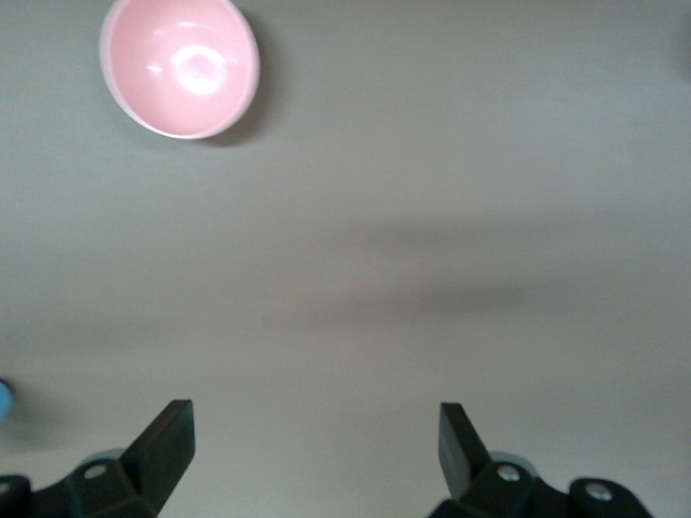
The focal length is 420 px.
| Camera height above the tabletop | 469 millimetres |
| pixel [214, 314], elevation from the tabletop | 0 millimetres |
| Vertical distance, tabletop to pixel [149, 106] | 34 millimetres |
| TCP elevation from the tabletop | 323 millimetres |
